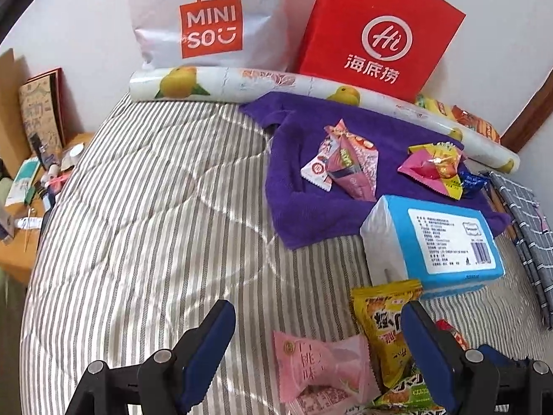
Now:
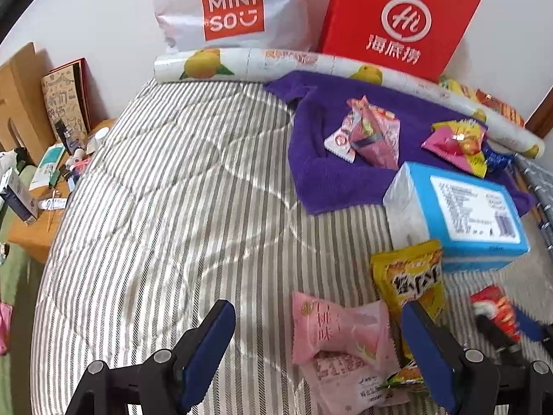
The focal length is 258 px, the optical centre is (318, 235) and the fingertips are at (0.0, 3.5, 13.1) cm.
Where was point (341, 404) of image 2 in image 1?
out of view
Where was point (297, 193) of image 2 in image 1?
[274, 227]
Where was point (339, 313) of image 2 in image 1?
[321, 351]
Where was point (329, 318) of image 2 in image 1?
[312, 358]
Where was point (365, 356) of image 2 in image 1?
[348, 389]
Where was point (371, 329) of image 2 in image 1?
[353, 365]
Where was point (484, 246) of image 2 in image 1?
[461, 276]
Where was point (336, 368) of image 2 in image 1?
[321, 403]
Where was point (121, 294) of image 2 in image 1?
[106, 334]
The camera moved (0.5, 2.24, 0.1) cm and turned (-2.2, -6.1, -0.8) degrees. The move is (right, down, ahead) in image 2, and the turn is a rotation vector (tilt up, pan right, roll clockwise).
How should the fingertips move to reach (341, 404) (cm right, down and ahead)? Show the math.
Match in image 1: out of view, so can't triangulate
Depth by eye ≈ 14.1 cm
Right of the camera ≈ 1.5 cm
Down from the camera ≈ 11.0 cm
Offset = (right, down, depth) − fingertips = (1.5, 11.0, 14.1) − (0.0, 3.5, 13.1) = (1.5, 7.5, 1.0) cm
Between the fingers? no
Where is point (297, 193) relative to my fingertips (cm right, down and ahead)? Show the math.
Match in image 1: (274, 227)
Lens distortion: small
Without the rotation = (274, 227) rotated by (2.2, 6.1, 0.8) degrees = (302, 217)
Disparity in y = 217 − 193 = 24 px
Pixels from centre = 217 − 235 = -18 px
Depth = (focal length × move down − pixels from centre × move ahead) ÷ disparity = (258 × 2.24 − (-18) × 0.1) ÷ 24 = (577.92 − (-1.8)) ÷ 24 = 579.72 ÷ 24 = 24.2 cm
Right of the camera = (x − centre x) × depth ÷ focal length = (297 − 318) × 24.2 ÷ 258 = -2.0 cm
Down from the camera = (y − centre y) × depth ÷ focal length = (193 − 235) × 24.2 ÷ 258 = -3.9 cm
Offset = (right, down, depth) − fingertips = (-2.0, -3.9, 24.2) − (0.0, 3.5, 13.1) = (-2.0, -7.4, 11.1) cm
Between the fingers? no
